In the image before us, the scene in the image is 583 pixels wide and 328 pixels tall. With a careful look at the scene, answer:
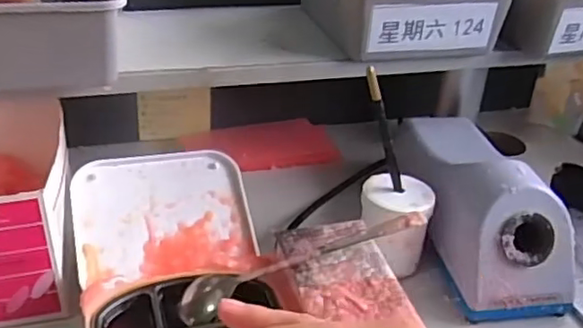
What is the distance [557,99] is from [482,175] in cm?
30.1

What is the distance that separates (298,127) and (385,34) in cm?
23.0

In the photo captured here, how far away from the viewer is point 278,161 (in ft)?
2.105

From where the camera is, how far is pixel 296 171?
2.059ft

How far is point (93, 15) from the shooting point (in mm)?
424

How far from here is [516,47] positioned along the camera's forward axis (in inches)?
22.36

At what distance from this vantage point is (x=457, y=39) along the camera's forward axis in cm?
53.4

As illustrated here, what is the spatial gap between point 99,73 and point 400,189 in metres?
0.241

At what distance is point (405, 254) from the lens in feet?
1.554

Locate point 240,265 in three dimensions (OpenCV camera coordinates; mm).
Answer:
(-34, 68, 412)

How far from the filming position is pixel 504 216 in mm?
439

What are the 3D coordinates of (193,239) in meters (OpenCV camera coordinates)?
(-0.071, 0.056, 0.453)

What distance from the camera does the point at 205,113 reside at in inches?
26.87

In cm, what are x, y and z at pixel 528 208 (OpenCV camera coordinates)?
(17.3, 3.2, 44.2)

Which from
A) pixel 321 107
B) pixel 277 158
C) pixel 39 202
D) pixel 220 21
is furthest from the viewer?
pixel 321 107

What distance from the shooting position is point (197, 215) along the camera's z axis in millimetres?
467

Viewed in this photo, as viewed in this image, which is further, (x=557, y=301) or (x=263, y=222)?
(x=263, y=222)

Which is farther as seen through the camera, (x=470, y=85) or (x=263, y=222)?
(x=470, y=85)

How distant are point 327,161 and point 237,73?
6.95 inches

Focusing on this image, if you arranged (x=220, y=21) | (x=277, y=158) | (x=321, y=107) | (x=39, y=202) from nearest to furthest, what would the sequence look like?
(x=39, y=202) < (x=220, y=21) < (x=277, y=158) < (x=321, y=107)

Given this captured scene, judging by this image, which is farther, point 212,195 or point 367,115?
point 367,115

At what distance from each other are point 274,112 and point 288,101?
2.1cm

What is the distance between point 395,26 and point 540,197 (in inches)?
7.04
